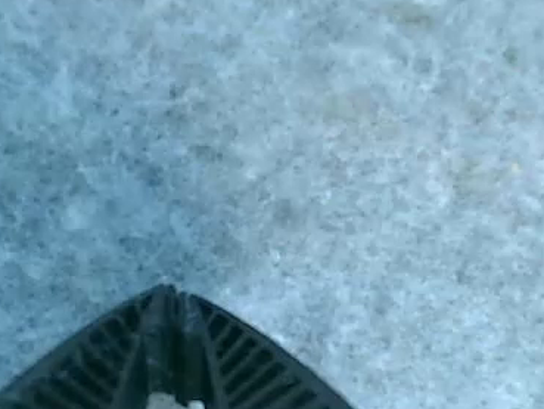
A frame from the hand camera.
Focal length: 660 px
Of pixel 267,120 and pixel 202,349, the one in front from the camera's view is pixel 202,349.
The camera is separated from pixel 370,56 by five inches.
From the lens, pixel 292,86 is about five inches away.
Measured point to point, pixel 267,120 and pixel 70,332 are two inches apart.
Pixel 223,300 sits five inches from the camera.
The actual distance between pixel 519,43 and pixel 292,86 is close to two inches.
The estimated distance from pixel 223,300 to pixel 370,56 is two inches.
